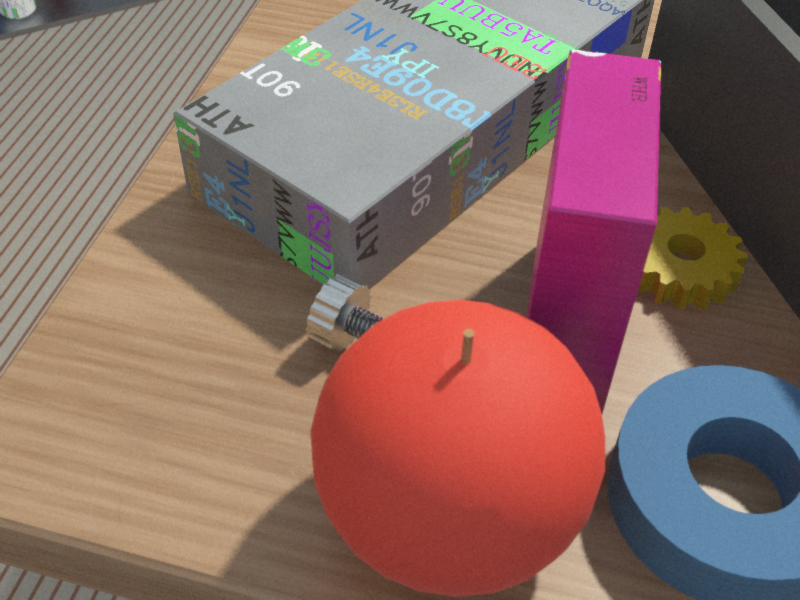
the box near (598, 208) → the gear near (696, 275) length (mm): 103
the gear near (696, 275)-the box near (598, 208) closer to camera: box
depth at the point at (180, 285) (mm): 351
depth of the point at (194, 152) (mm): 359
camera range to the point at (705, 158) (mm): 384
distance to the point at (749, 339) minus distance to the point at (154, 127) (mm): -1394
